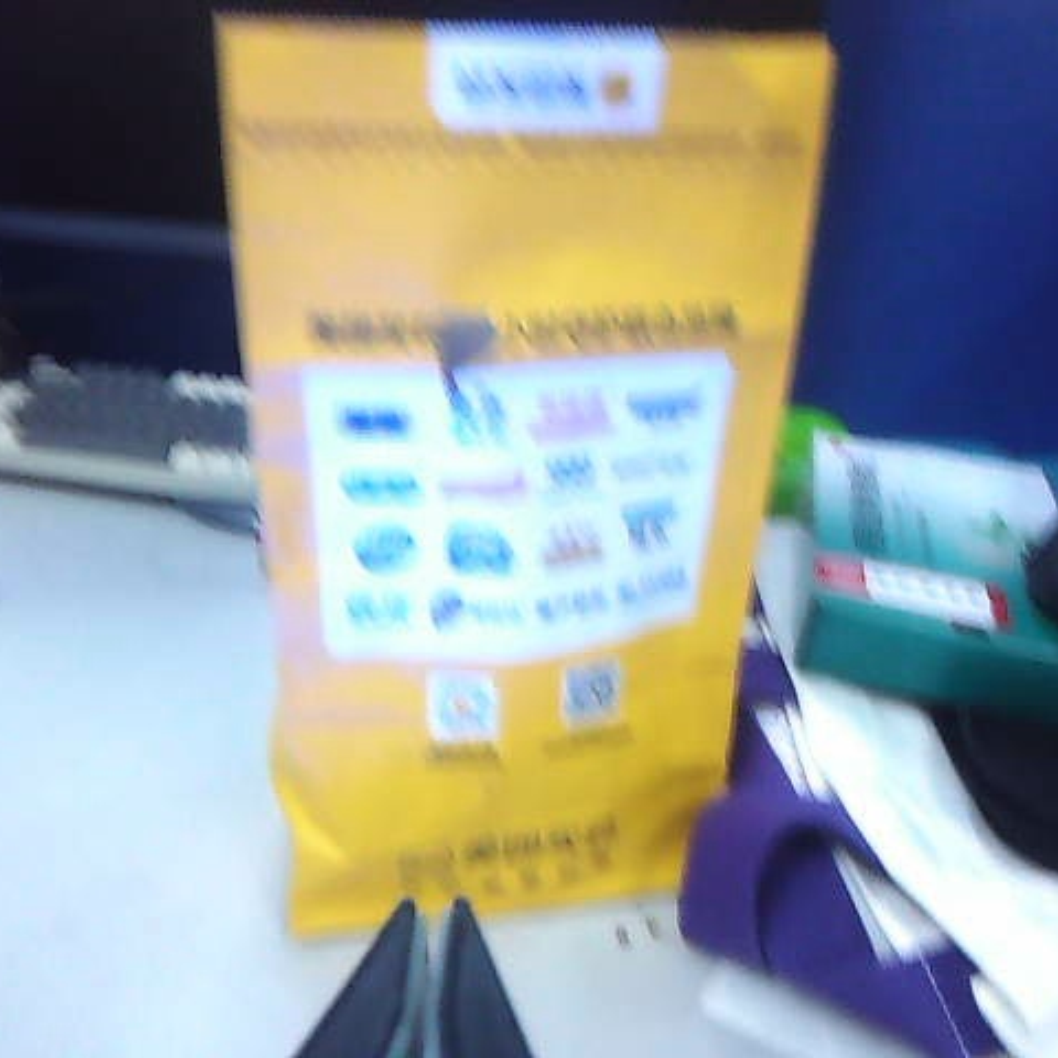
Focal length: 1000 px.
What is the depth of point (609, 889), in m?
0.35
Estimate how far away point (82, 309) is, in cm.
80.4
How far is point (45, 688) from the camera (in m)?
0.47
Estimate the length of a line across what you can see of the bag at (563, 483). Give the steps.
True span: about 14.7 cm
Endpoints: (259, 474), (765, 489)
Apparent span = sqrt((765 - 259)^2 + (489 - 474)^2) = 506 px
